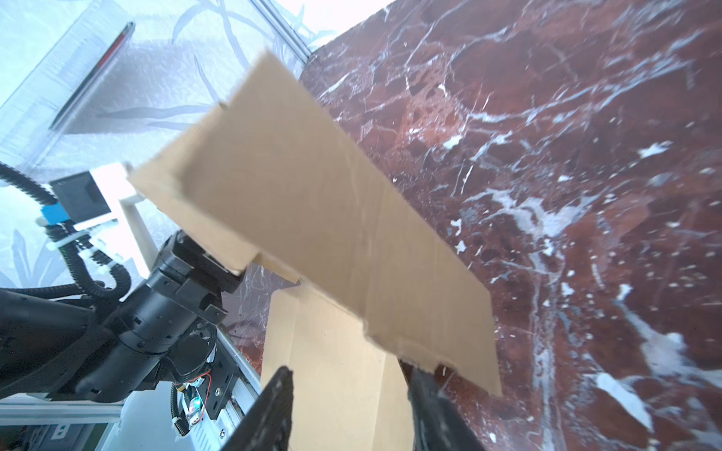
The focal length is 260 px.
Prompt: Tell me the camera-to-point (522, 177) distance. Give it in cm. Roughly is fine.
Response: 25

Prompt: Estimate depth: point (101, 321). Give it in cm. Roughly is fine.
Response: 20

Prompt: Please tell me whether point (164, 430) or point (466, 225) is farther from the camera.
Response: point (164, 430)

